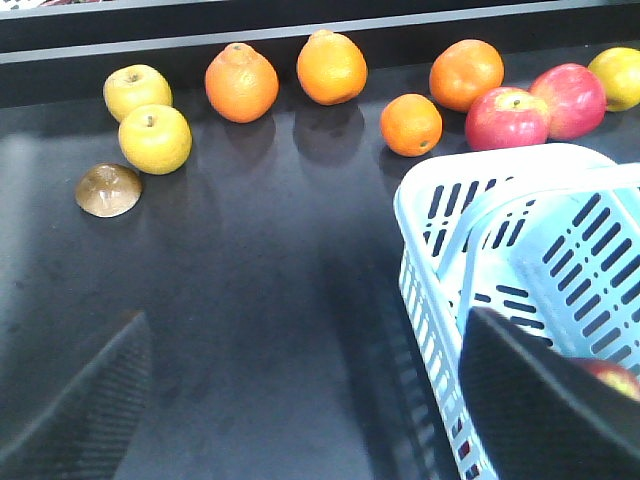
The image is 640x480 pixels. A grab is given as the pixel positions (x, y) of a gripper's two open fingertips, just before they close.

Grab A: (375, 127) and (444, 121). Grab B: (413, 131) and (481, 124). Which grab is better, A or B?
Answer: A

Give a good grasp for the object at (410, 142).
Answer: [[375, 120], [446, 128]]

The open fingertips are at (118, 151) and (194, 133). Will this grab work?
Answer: Yes

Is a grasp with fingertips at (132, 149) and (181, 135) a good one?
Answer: No

